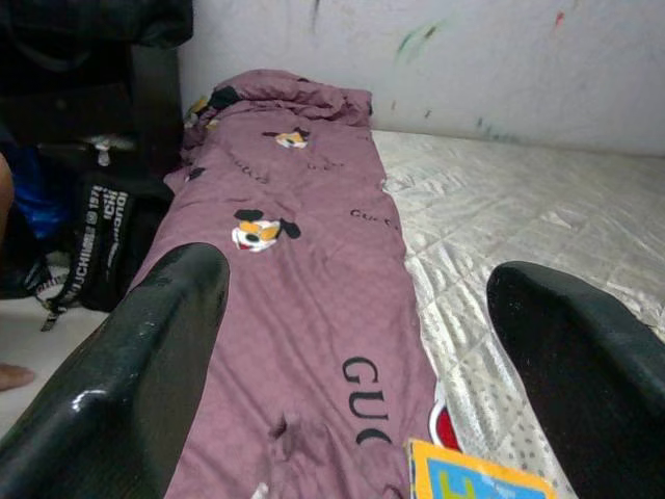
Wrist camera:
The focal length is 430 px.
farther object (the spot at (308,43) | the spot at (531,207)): The spot at (308,43)
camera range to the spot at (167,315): 7 centimeters
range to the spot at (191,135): 129 centimeters
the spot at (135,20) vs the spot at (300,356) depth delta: 32 centimeters
